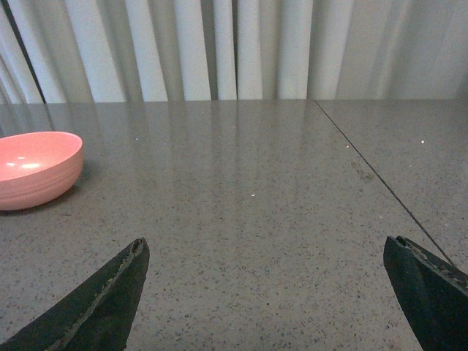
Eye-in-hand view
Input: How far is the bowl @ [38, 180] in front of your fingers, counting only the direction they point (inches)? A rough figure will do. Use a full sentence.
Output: The bowl @ [38, 180] lies ahead of the gripper tips, along the gripper axis, by 7 in.
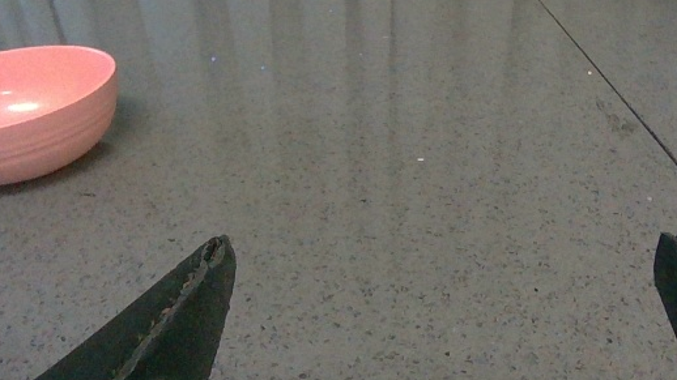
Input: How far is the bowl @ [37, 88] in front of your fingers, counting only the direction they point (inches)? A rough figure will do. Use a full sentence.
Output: The bowl @ [37, 88] lies ahead of the gripper tips, along the gripper axis, by 11 in.
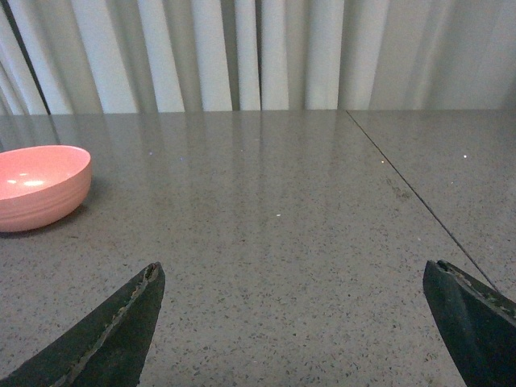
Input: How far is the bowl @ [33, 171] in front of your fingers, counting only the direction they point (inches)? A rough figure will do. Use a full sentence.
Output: The bowl @ [33, 171] lies ahead of the gripper tips, along the gripper axis, by 11 in.
